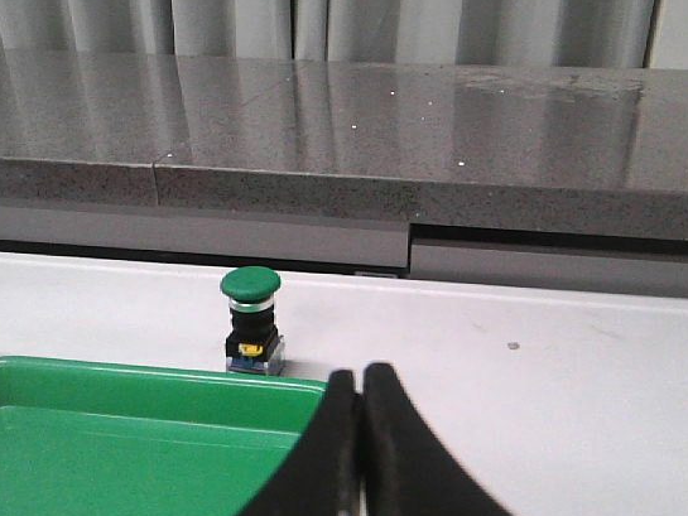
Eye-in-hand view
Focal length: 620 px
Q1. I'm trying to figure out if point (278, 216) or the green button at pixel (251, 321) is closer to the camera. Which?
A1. Closer: the green button at pixel (251, 321)

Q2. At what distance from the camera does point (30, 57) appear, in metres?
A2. Roughly 0.996 metres from the viewpoint.

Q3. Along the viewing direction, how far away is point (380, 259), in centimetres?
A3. The camera is 56.5 centimetres from point (380, 259).

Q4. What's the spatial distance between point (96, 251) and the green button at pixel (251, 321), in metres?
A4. Just about 0.279 metres.

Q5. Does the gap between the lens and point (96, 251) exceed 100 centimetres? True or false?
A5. false

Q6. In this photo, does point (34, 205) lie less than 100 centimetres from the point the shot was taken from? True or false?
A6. true

